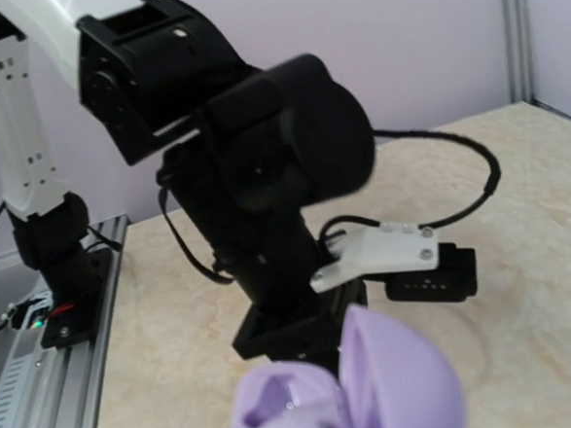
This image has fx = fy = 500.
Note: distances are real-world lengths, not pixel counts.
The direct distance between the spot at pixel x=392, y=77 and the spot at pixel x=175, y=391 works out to 609mm.
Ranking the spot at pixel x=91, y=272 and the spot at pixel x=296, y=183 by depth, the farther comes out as the spot at pixel x=91, y=272.
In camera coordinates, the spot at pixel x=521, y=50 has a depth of 808mm.
